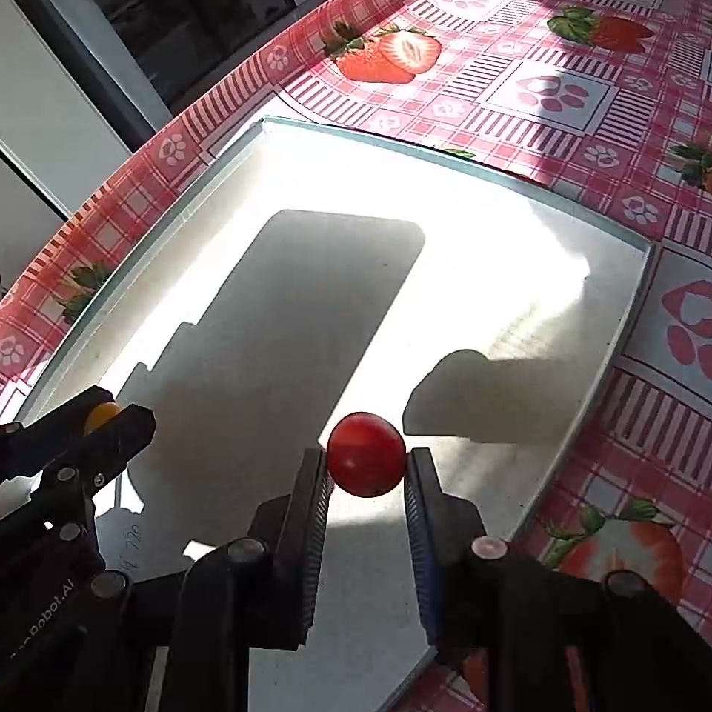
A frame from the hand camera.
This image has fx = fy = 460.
Operator: the red cherry tomato near 366,455 how wide
[A] 10 millimetres
[B] 21 millimetres
Robot: [B]
Operator: From the camera, how far is the red strawberry-print cloth near 709,333?
[A] 249 millimetres
[B] 420 millimetres
[C] 87 millimetres
[D] 147 millimetres
Robot: [D]
Operator: What depth does the camera see the red cherry tomato near 366,455 at?
[A] 115 millimetres
[B] 175 millimetres
Robot: [A]
